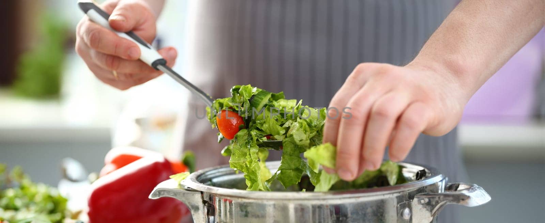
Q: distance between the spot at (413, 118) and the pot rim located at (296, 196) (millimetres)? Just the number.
115

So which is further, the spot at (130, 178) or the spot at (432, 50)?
spot at (130, 178)

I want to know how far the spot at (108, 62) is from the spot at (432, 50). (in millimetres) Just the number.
425

